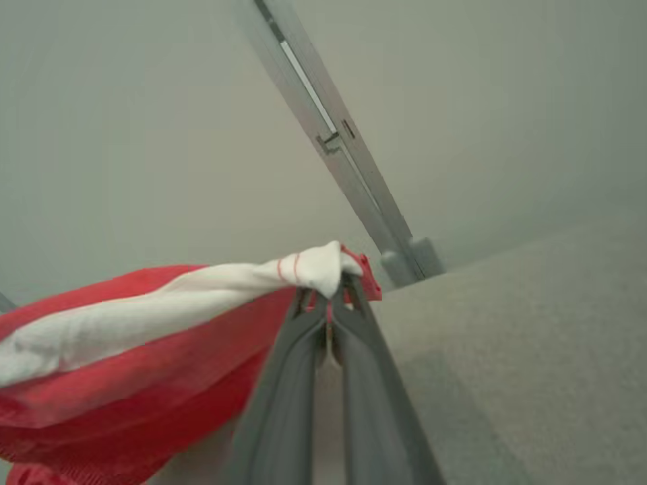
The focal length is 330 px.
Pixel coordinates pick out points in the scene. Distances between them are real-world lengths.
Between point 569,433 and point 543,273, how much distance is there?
0.126 meters

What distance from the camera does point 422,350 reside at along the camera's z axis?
10.44 inches

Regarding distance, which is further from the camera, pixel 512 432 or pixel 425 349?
pixel 425 349

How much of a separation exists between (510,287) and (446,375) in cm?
9.0

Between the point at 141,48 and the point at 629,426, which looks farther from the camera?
the point at 141,48

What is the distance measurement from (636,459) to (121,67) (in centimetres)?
60.1

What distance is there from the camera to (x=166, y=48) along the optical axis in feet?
1.366

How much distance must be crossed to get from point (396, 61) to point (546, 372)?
1.193 feet

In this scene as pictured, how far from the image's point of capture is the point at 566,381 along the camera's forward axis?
0.643 ft

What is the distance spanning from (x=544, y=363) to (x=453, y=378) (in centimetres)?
5.7

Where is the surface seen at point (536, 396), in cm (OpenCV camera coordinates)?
(12.7, 9.2, 19.8)

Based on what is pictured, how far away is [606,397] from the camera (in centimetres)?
17.9

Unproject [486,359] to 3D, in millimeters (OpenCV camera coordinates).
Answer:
(113, 81, 232)

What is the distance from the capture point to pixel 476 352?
0.786ft

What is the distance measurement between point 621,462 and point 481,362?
8.8 centimetres

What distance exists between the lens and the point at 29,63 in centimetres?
42.8

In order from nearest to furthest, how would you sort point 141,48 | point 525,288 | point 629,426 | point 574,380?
point 629,426 → point 574,380 → point 525,288 → point 141,48

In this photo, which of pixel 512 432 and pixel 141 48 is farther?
pixel 141 48

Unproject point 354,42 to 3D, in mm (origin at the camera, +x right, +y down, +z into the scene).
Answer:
(38, -241, 396)

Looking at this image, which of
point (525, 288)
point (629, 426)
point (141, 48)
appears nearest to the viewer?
point (629, 426)

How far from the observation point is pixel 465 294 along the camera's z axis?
0.289 metres

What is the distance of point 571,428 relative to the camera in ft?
0.580

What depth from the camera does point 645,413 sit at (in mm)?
165
